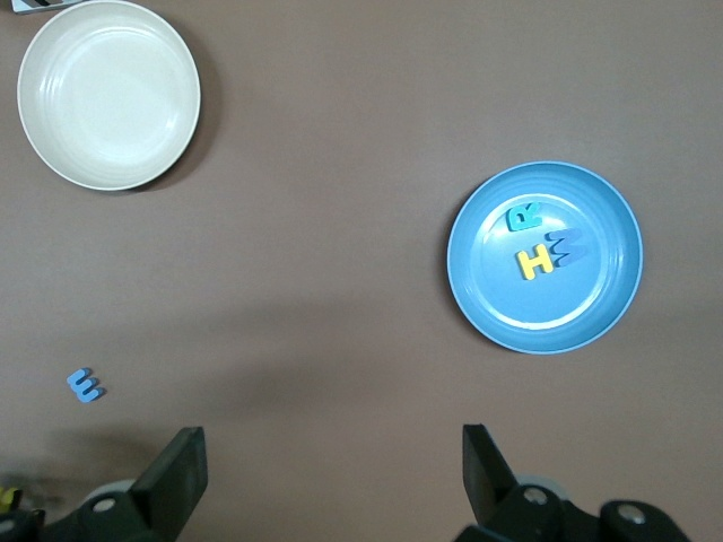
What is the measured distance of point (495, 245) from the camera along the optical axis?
0.465m

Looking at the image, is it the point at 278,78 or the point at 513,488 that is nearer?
the point at 513,488

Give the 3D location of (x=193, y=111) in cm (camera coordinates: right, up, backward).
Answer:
(-18.2, 17.3, -46.4)

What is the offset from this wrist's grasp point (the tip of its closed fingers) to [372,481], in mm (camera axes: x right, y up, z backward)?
(20, -176, -327)

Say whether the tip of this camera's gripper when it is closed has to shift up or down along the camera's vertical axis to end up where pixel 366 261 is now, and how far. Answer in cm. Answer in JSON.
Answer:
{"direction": "up", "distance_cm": 7.2}

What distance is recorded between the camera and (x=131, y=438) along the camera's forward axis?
0.503 metres

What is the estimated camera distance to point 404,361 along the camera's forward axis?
482 millimetres

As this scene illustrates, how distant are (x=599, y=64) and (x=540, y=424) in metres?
0.391

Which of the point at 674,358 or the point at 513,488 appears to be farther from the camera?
the point at 674,358

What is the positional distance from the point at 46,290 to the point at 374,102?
0.430 metres

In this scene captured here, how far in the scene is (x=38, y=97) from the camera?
0.474m

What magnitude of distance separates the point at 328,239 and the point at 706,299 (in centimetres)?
41.1

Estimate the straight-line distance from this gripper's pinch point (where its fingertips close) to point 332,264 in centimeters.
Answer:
32.6

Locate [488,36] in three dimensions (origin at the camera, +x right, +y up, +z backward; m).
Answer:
(0.133, 0.252, -0.462)

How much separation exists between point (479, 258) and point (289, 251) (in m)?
0.206

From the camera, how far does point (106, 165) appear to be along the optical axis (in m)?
0.483

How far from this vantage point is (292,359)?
489 millimetres

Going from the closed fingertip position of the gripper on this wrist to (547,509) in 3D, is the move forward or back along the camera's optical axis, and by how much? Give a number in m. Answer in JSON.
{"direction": "back", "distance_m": 0.065}

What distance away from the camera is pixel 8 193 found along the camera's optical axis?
0.496m

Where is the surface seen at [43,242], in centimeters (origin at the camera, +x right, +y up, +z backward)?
(-36.8, 3.5, -49.7)

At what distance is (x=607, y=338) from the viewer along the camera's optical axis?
470 millimetres

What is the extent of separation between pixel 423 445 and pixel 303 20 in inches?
19.09

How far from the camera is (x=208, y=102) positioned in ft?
1.576

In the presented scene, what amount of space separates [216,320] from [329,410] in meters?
0.162
